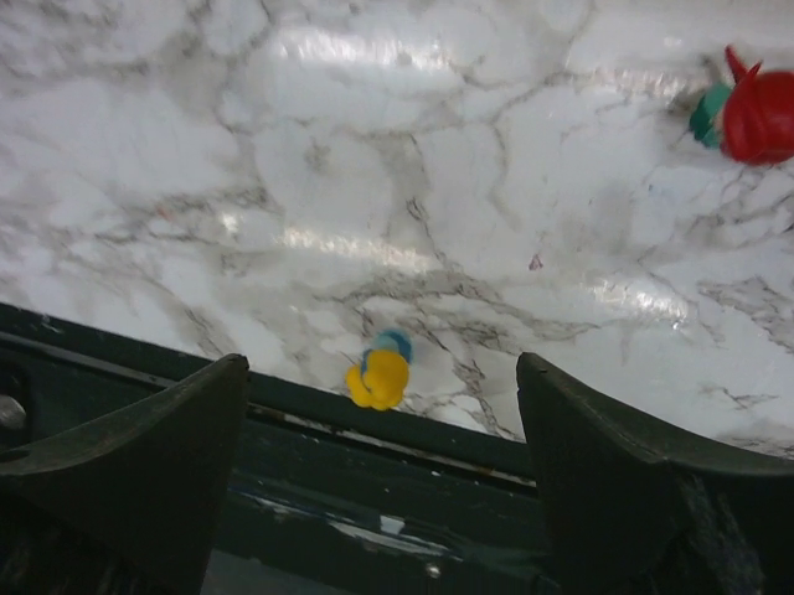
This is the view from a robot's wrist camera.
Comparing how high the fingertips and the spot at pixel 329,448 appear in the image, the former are higher.
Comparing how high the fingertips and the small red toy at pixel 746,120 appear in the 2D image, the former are lower.
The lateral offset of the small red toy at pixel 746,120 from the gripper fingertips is 5.2 inches to the right.
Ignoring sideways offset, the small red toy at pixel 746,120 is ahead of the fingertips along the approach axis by 3.2 inches.
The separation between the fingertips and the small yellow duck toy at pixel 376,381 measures 3.6 inches.
